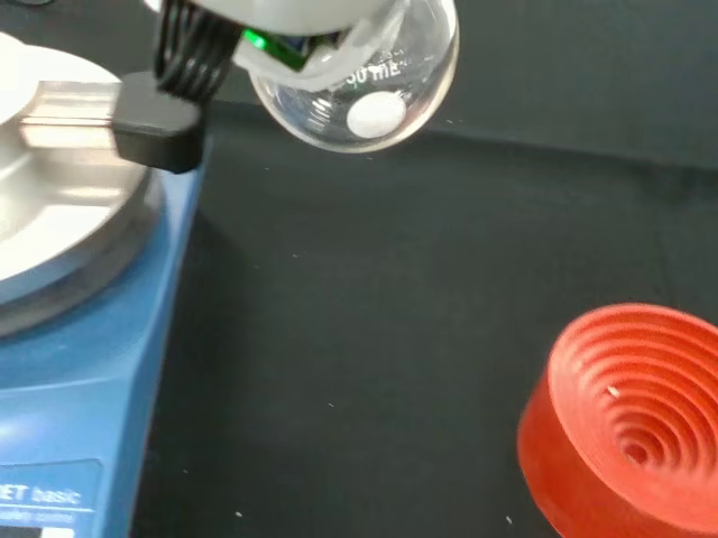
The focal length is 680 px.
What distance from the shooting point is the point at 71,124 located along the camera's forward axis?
0.786 ft

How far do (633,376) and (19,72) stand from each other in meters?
0.263

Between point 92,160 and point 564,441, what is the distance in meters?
0.202

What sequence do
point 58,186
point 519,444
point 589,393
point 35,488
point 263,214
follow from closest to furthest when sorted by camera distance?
point 35,488 < point 58,186 < point 589,393 < point 519,444 < point 263,214

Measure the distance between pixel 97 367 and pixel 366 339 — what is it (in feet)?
0.428

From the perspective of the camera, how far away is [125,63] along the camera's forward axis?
45.5 centimetres

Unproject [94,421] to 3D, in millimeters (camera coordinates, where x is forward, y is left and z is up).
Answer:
(222, 86, -49)

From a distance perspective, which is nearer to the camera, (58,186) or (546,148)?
(58,186)

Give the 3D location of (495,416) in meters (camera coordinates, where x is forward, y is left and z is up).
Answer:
(0.308, -0.060, -0.066)

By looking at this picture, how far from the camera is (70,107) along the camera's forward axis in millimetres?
242

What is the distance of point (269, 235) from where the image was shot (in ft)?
1.200

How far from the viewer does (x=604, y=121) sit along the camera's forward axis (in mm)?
463

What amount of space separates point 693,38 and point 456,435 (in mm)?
419

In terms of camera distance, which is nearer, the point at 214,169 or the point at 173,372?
the point at 173,372

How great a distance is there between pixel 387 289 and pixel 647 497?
15.3 centimetres

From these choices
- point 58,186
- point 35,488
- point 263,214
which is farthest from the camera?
point 263,214

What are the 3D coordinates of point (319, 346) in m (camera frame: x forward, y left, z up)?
(0.323, 0.020, -0.036)

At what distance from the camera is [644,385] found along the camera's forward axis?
28.7 centimetres

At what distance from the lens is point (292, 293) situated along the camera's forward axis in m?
0.342

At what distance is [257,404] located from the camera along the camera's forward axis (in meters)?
0.300

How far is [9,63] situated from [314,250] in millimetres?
166

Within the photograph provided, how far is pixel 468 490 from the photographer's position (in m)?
0.284

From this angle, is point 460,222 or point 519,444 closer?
point 519,444
